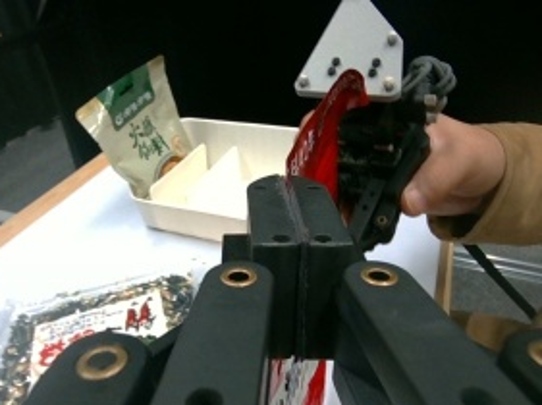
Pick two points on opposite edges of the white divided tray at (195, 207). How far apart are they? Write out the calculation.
Actual size ≈ 16.7 cm
Opposite edges: (174, 231), (246, 124)
Size in the image = sqrt((246 - 174)^2 + (231 - 124)^2) = 129 px
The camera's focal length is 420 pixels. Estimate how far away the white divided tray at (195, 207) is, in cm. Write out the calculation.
Depth = focal length * actual size / size in the image = 420 * 16.7 / 129 = 54.4 cm
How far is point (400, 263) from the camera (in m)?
0.45
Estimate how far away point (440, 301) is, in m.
0.40
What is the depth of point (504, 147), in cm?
28.6
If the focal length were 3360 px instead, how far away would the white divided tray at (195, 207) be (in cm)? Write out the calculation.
Depth = focal length * actual size / size in the image = 3360 * 16.7 / 129 = 435.0 cm
